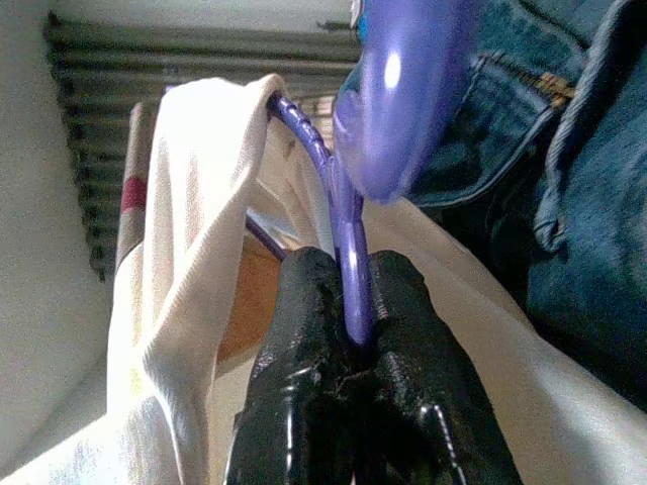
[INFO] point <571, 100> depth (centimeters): 15.3
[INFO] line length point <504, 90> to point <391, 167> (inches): 5.5
